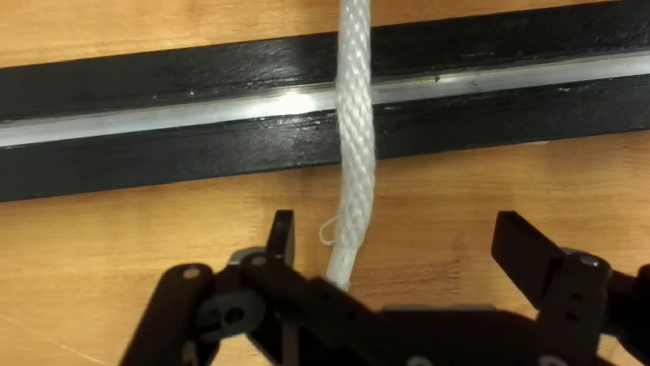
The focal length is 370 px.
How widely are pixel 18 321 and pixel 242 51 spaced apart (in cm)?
22.4

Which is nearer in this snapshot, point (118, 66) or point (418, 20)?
point (118, 66)

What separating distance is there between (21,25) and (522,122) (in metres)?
0.321

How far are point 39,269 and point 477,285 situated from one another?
0.281m

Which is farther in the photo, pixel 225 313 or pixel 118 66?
pixel 118 66

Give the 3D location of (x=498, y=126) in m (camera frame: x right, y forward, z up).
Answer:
(0.087, 0.188, 0.030)

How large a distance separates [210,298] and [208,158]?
98 mm

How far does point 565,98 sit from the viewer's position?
0.188 meters

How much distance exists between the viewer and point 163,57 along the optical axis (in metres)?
0.190

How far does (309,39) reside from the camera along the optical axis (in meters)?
0.191

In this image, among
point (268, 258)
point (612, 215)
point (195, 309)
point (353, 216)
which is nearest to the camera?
point (195, 309)

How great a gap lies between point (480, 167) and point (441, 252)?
0.199 ft

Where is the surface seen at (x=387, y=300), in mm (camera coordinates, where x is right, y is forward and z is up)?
(38, 237, -74)

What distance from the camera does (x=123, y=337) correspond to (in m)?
0.237

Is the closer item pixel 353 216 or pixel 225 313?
pixel 225 313

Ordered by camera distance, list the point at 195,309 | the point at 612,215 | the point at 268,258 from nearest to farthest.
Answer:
the point at 195,309
the point at 268,258
the point at 612,215

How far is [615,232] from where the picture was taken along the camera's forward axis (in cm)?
23.8

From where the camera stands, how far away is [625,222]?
0.782 feet

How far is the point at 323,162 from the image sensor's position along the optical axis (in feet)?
0.613

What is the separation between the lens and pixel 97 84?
18.9cm

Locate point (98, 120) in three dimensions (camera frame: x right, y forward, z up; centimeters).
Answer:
(-11.8, 19.3, 3.4)

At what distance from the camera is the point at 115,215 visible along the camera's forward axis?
24.3 cm

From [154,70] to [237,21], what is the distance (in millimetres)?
84
